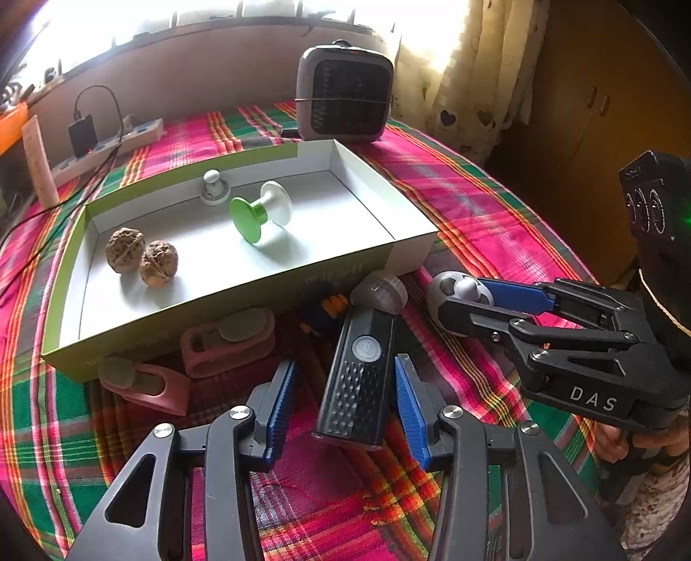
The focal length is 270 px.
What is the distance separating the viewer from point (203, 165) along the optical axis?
17.8 cm

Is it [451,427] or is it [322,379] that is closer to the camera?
[451,427]

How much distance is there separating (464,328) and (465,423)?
7.3cm

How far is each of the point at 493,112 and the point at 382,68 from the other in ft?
2.123

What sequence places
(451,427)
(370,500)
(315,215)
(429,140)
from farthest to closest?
(429,140) → (315,215) → (370,500) → (451,427)

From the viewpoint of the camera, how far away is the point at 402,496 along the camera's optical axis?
9.3cm

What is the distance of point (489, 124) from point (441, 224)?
2.398 ft

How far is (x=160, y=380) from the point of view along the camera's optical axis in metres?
0.091

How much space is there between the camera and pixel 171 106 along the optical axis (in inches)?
14.00

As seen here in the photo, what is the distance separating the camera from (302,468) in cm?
9.7

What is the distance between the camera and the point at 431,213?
9.07 inches

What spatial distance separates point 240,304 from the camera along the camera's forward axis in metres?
0.115

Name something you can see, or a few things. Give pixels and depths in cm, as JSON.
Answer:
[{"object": "round power button", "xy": [367, 349], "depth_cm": 11.6}, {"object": "green-and-white spool", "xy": [259, 212], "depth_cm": 15.7}]

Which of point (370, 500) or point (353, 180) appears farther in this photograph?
point (353, 180)

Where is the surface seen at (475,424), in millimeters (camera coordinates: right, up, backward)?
(40, -40, -68)

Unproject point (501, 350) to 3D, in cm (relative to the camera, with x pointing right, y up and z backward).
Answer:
(10.1, -3.7, -14.9)

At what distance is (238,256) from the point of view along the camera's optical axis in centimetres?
16.3

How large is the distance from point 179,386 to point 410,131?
49.8 cm
